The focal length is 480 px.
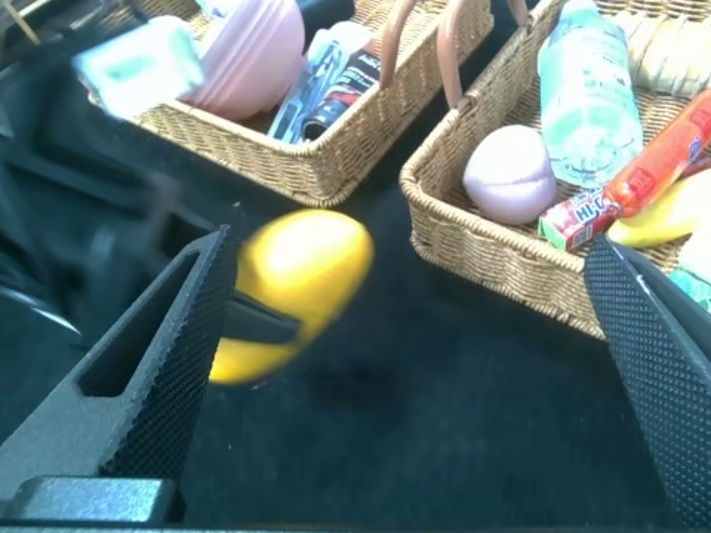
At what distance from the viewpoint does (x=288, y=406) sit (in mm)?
316

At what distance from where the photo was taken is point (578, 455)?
26.0 cm

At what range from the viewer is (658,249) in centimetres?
31.6

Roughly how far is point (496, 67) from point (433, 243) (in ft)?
0.483

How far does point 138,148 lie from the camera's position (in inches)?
20.12

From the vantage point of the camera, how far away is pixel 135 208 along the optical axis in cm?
21.4

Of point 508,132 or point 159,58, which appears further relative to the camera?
point 508,132

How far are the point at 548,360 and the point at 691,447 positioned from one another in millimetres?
223

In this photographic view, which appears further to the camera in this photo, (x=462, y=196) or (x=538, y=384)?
(x=462, y=196)

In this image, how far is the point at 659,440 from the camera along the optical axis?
9.0 cm

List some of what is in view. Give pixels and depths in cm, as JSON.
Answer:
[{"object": "fruit", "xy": [292, 282], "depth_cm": 23.5}]

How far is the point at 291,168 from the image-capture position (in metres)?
0.391

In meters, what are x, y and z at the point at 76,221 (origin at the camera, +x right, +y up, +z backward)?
(-0.116, 0.019, -0.203)

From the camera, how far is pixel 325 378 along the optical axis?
32.1 centimetres

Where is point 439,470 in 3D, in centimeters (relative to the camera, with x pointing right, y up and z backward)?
(4.8, -11.7, -27.3)

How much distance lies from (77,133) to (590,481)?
0.301 meters

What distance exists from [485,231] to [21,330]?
38.1cm

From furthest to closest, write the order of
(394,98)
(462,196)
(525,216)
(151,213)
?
1. (394,98)
2. (462,196)
3. (525,216)
4. (151,213)
